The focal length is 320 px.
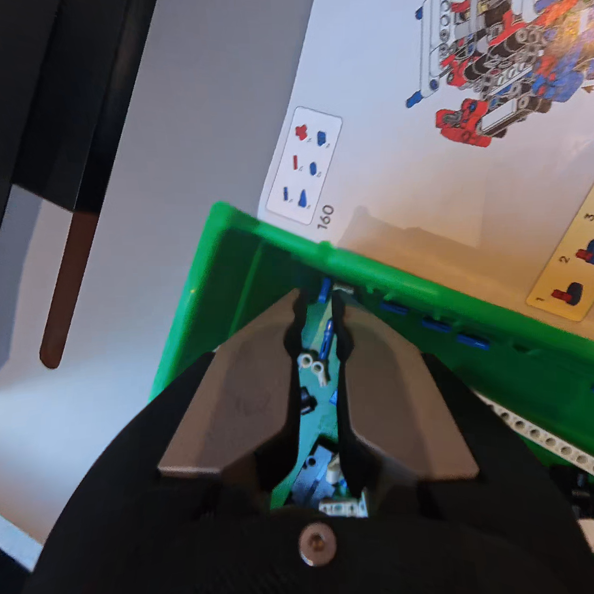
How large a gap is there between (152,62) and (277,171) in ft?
0.351

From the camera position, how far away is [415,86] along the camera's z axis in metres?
0.152

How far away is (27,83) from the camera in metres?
0.234

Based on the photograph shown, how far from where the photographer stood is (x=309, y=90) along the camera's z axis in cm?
17.4

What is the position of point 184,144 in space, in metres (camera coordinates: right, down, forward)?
(-0.067, -0.092, 0.209)

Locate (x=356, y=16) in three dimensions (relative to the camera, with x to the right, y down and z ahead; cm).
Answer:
(3.0, -13.0, 15.8)

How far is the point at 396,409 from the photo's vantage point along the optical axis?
7.4cm

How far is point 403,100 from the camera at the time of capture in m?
0.155

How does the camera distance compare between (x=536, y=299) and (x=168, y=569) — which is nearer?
(x=168, y=569)

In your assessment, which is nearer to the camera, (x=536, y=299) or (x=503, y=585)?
(x=503, y=585)

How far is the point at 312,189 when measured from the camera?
0.179 metres

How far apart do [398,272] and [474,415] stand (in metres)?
0.039

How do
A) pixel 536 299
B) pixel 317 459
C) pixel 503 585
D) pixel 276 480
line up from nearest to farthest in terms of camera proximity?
pixel 503 585, pixel 276 480, pixel 536 299, pixel 317 459

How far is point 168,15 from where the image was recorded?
20.6 cm

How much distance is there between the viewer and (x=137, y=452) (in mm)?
68

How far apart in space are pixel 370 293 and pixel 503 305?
0.066 metres

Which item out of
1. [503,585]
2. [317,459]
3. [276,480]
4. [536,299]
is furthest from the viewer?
[317,459]

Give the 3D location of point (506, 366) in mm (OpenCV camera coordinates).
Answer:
(112, 37, 156)

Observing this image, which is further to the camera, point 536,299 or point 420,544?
point 536,299

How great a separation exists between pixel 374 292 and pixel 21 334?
271 mm

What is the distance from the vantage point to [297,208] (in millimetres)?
184

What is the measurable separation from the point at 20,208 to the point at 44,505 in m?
0.235

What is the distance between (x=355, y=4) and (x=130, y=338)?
23.1 cm
